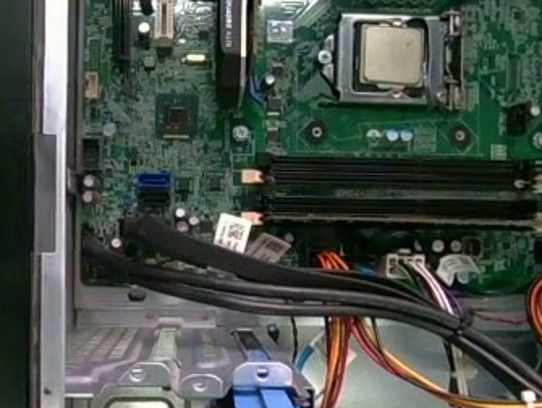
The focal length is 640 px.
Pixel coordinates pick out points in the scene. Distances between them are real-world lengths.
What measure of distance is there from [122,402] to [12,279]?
0.185 meters

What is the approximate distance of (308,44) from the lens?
33.4 centimetres

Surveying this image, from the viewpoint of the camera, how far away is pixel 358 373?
0.344 metres

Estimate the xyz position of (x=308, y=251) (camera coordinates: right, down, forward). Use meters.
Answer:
(0.018, 0.024, 0.319)

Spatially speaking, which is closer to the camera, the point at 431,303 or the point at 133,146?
the point at 431,303

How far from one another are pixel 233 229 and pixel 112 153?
0.095 metres

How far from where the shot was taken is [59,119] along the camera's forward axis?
17.1 centimetres

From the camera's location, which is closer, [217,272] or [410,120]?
[217,272]

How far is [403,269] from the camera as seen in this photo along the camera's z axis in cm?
30.8

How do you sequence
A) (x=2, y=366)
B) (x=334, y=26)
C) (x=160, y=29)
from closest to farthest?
(x=2, y=366), (x=160, y=29), (x=334, y=26)

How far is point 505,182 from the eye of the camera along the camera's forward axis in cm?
33.7

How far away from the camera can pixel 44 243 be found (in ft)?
0.546

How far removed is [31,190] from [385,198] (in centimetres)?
20.1

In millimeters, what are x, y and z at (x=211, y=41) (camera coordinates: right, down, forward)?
(-31, -81, 326)

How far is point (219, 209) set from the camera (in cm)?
32.1

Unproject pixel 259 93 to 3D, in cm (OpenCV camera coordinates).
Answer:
(-0.6, -5.6, 32.8)

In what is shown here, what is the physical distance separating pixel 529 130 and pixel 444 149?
4.7 cm

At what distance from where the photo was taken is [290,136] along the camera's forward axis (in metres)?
0.329

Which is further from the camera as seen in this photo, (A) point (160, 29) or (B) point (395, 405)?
(B) point (395, 405)

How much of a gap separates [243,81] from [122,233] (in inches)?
3.96

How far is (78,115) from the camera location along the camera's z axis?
313 mm

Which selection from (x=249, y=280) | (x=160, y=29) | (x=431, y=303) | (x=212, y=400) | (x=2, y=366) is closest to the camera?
(x=2, y=366)

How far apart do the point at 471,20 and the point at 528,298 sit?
14.5 centimetres
